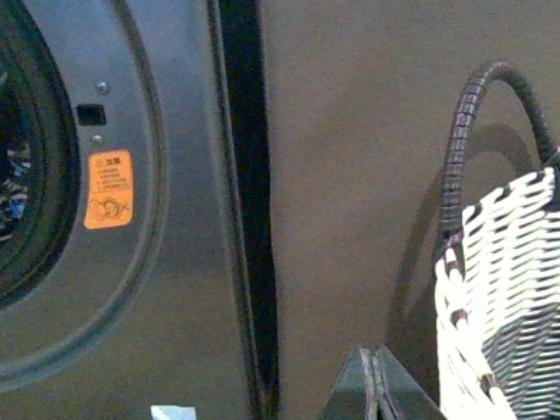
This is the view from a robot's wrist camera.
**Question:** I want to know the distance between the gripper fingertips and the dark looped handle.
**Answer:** 250 mm

